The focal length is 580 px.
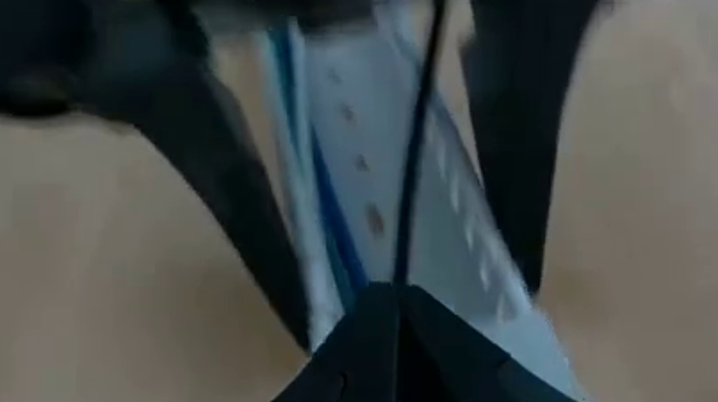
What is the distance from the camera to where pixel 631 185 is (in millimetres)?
205

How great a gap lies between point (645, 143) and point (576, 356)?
89 mm

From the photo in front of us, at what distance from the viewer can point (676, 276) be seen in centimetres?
18.4

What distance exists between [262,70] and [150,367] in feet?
0.45

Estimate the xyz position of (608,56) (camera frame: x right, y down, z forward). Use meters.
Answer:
(0.102, -0.059, 0.243)

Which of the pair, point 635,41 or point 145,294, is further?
point 635,41

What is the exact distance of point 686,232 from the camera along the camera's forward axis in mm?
192

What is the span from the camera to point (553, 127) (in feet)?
0.46

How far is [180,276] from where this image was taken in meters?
0.20

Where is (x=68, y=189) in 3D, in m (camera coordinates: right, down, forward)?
(-0.117, -0.005, 0.228)

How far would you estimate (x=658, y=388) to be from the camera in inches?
6.47

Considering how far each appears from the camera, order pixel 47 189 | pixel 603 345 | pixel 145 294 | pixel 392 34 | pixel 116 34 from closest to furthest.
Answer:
pixel 116 34 → pixel 392 34 → pixel 603 345 → pixel 145 294 → pixel 47 189

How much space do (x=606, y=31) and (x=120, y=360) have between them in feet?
0.75

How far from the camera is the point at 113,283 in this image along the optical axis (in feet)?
0.66

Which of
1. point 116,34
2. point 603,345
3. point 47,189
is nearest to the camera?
point 116,34

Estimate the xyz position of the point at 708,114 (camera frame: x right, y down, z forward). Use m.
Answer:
(0.129, -0.032, 0.220)

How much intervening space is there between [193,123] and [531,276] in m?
0.09

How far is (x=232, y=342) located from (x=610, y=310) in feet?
0.39

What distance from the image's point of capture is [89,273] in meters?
0.20

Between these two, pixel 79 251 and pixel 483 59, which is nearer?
pixel 483 59

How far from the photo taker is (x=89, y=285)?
0.659 ft

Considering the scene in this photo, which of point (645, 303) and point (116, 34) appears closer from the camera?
point (116, 34)

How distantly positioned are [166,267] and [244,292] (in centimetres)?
3.2
